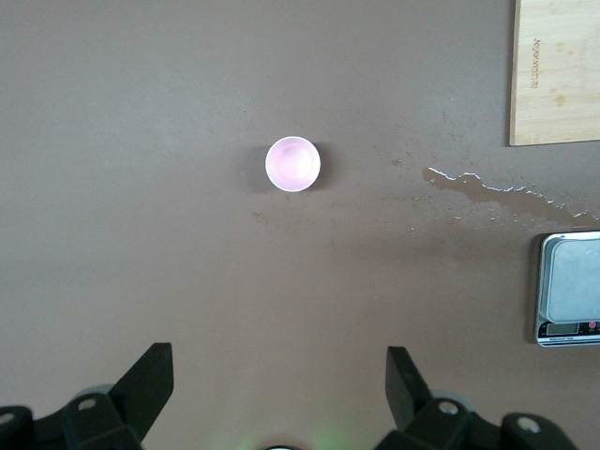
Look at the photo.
The gap from the gripper tips to the pink cup at pixel (292, 163) is around 44.3 centimetres.
